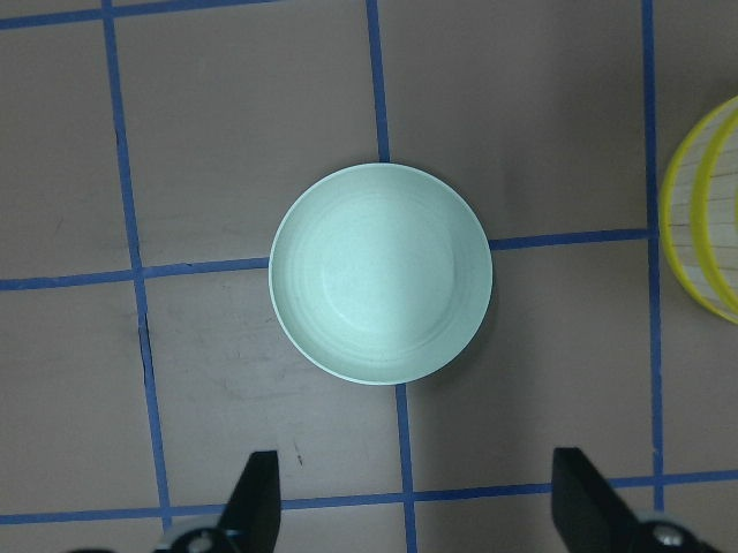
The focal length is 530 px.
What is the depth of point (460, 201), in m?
0.469
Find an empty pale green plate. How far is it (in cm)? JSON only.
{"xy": [381, 272], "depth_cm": 49.7}
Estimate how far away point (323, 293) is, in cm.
49.9
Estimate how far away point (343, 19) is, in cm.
48.1
